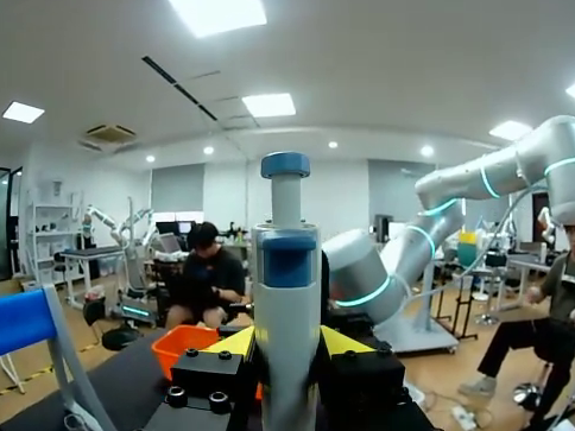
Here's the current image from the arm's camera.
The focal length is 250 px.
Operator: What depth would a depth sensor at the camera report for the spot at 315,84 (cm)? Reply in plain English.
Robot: The estimated depth of the spot at 315,84 from the camera is 256 cm.
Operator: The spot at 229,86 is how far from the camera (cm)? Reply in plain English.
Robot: In this image, the depth of the spot at 229,86 is roughly 252 cm.
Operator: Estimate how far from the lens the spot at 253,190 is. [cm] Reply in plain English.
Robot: From where the picture was taken, the spot at 253,190 is about 548 cm away.
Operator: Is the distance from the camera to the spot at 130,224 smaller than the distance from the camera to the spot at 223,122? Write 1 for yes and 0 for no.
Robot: 1
